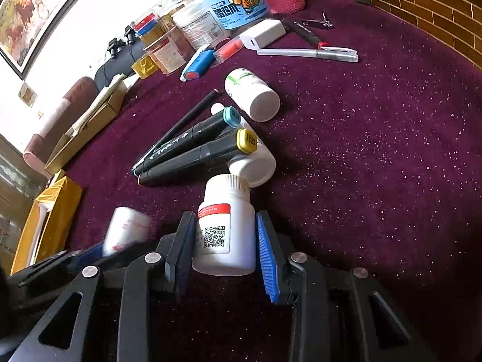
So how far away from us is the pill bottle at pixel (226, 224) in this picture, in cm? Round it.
About 11 centimetres
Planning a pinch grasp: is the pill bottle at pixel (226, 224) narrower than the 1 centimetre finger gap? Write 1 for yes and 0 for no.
0
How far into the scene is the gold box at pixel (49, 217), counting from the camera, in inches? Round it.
About 9 inches
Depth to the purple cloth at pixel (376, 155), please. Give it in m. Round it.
About 0.11 metres
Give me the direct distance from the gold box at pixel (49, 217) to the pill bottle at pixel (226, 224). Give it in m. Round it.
About 0.30 metres
